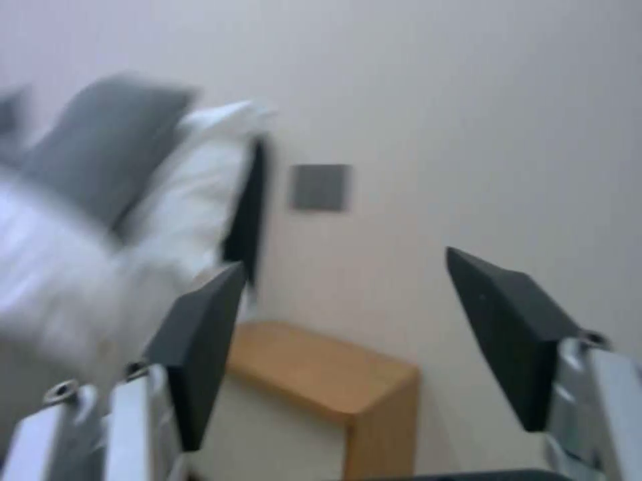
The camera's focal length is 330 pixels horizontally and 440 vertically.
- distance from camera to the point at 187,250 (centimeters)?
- 72.5 cm.
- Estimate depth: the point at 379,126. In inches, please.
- 31.1 in.
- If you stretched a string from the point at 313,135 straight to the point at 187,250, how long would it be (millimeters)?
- 396 mm.
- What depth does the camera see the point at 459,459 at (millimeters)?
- 631 mm.
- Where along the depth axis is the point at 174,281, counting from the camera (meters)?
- 0.678 m.
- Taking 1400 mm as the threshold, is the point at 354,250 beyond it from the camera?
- No.
